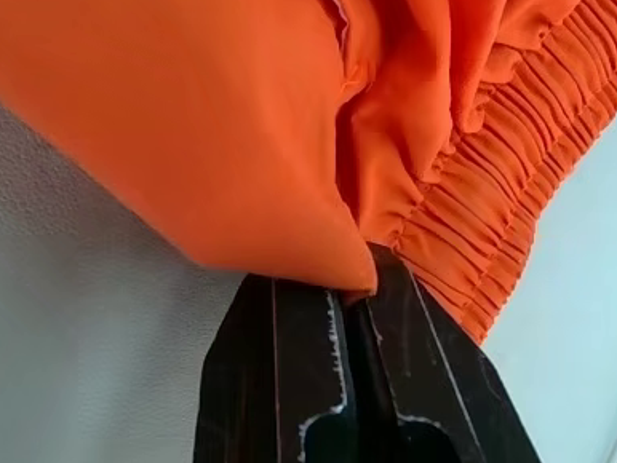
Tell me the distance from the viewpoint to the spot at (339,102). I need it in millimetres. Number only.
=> 84
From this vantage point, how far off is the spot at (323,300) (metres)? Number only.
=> 0.068
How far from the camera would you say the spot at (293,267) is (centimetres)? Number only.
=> 6.9
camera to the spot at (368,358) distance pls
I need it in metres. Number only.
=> 0.065
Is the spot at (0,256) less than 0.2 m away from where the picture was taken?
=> yes
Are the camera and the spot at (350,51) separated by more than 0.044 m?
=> yes
